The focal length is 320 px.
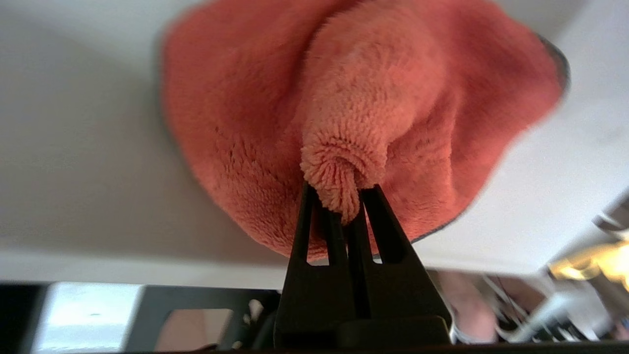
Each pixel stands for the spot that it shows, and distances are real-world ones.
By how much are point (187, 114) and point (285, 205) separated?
55mm

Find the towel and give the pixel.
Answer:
(354, 122)

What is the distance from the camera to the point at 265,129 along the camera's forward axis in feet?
0.435

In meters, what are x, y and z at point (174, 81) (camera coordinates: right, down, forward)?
(-0.058, -0.040, 0.129)

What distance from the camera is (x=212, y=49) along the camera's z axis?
126mm

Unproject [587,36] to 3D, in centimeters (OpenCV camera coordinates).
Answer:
(15.2, -8.0, 17.6)

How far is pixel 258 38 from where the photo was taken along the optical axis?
126mm

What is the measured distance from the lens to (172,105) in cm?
13.2

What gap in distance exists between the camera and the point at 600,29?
17.5 cm

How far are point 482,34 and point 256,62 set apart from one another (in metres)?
0.097

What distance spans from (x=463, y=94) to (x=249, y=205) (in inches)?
4.23

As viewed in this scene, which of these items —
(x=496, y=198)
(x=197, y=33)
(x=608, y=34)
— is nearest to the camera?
(x=197, y=33)

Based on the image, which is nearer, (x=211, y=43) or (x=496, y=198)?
(x=211, y=43)

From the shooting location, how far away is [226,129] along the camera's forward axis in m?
0.130

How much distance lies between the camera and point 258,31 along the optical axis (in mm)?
126

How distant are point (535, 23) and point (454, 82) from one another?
6.7 cm

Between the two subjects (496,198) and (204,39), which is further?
(496,198)

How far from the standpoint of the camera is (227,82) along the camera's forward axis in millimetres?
127
